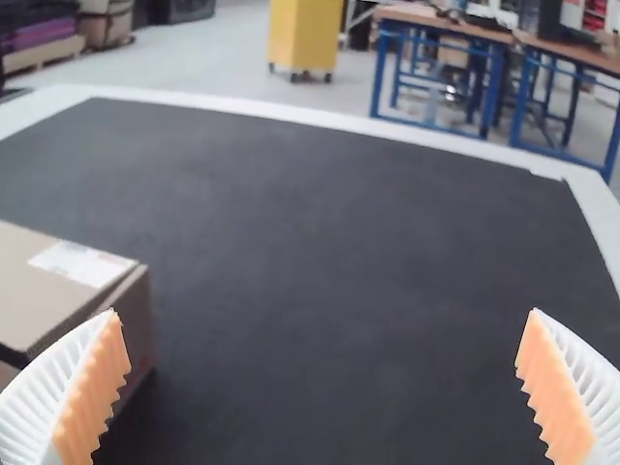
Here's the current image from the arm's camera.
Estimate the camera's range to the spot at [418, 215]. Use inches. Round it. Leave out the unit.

27

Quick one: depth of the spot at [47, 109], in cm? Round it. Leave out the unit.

101

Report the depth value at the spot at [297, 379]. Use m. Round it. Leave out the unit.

0.39

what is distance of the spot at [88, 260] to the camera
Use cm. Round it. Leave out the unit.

33

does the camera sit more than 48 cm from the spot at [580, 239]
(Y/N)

Y

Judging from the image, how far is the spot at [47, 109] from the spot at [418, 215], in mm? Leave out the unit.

841

